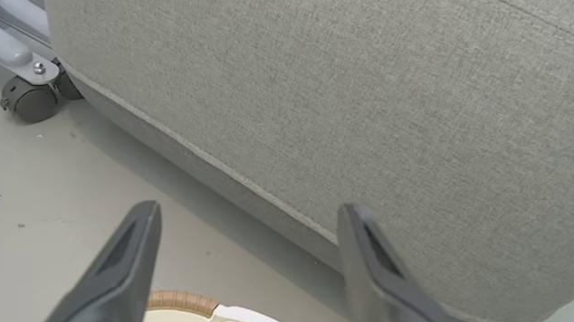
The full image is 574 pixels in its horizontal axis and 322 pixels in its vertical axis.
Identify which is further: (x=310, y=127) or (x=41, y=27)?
(x=41, y=27)

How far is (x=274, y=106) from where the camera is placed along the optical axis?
338 millimetres

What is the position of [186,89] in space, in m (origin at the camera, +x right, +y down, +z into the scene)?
(-0.084, -0.060, 0.375)

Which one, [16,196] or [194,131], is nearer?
[194,131]

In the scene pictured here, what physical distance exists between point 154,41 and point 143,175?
207 mm

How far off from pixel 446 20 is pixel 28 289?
1.355 feet

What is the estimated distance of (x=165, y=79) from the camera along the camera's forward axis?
1.253ft

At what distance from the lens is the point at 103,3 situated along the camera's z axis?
1.235 feet

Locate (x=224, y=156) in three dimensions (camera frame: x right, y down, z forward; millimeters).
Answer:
(-56, -4, 397)

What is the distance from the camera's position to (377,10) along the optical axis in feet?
0.929

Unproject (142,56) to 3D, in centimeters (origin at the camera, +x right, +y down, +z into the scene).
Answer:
(-12.5, -9.1, 38.2)

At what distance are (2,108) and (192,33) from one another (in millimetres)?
354

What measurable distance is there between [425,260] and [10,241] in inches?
15.53

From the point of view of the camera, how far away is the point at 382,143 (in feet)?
1.019

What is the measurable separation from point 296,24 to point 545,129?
0.162 metres

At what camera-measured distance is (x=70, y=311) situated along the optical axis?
0.224 ft

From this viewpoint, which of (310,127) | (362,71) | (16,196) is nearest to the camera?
(362,71)

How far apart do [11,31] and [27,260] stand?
1.073ft

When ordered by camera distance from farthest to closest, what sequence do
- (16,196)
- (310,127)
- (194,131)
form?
(16,196) → (194,131) → (310,127)

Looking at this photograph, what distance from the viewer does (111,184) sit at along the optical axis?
0.504 metres

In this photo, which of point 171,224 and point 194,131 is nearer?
point 194,131

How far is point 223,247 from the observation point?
486 mm

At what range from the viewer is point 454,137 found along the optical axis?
289mm
